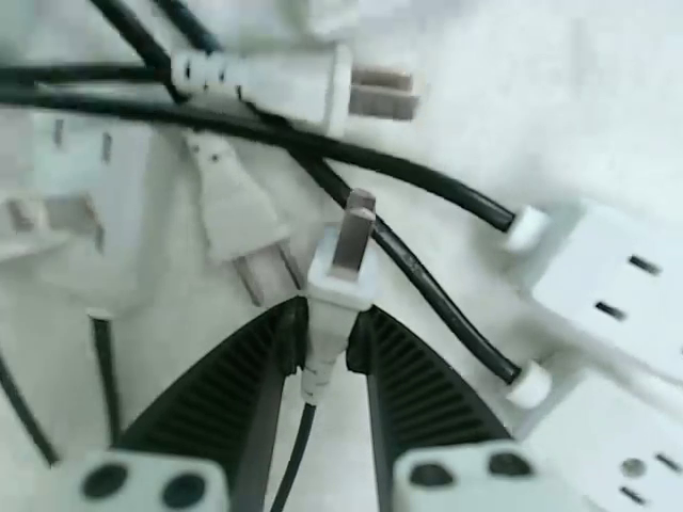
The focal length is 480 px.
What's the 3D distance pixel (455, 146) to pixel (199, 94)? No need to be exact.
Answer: 6 cm.
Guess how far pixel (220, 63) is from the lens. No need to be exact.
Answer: 11 cm.
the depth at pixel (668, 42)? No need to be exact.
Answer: 11 cm.
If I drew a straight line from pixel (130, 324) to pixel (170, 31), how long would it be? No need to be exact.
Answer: 8 cm.
